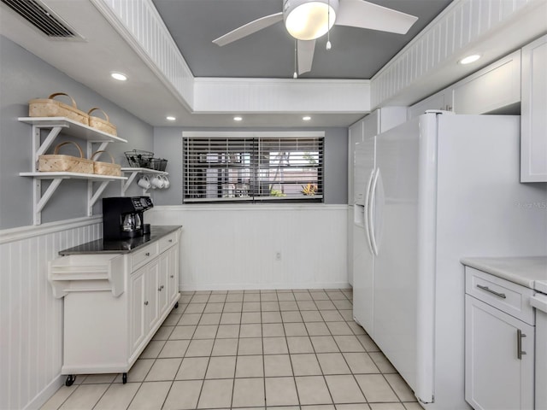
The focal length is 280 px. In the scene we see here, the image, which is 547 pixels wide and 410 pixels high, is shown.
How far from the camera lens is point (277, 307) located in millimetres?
3160

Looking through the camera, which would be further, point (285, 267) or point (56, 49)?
point (285, 267)

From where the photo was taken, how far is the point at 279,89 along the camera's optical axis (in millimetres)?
2986

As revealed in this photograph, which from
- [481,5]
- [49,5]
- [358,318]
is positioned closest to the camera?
[49,5]

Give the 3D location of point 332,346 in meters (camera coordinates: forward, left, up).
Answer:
(2.38, -0.51, -1.22)

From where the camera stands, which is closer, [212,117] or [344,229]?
[212,117]

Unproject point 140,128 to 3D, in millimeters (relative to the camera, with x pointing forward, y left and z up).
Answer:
(3291, 1590, 915)

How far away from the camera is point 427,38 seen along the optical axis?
2.05 metres

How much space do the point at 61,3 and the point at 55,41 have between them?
40cm

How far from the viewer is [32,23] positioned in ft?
4.65

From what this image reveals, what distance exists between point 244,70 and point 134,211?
172 cm

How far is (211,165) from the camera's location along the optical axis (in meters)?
3.76

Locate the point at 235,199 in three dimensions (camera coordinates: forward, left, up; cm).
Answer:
(378, 52, 8)

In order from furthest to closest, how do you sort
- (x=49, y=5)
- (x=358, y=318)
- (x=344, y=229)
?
(x=344, y=229) > (x=358, y=318) > (x=49, y=5)

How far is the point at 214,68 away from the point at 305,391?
113 inches

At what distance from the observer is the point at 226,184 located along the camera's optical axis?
378 centimetres

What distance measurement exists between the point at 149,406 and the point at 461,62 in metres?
3.05

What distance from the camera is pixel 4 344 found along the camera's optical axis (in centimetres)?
151

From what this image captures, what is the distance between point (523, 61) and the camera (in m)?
1.61

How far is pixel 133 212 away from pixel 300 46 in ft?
6.27

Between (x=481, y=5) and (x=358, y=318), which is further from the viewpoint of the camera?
(x=358, y=318)

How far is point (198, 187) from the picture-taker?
379 cm

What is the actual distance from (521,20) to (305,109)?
73.1 inches
